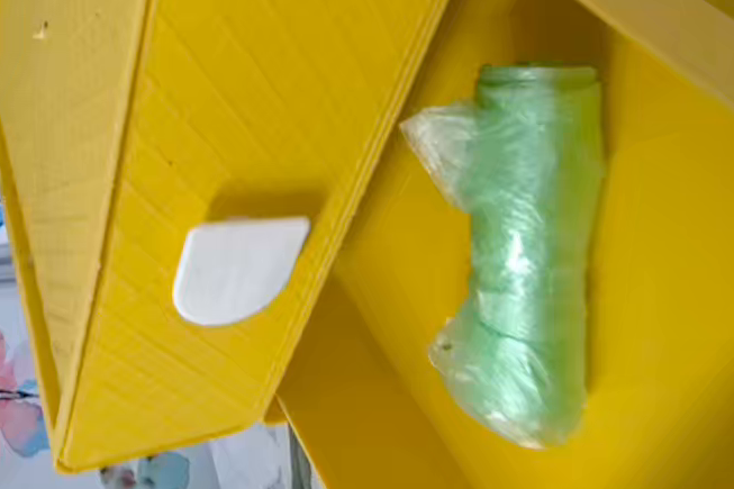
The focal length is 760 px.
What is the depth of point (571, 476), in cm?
25.3
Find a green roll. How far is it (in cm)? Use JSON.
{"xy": [513, 151], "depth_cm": 21.4}
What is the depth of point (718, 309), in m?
0.209
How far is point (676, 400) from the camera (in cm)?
22.1
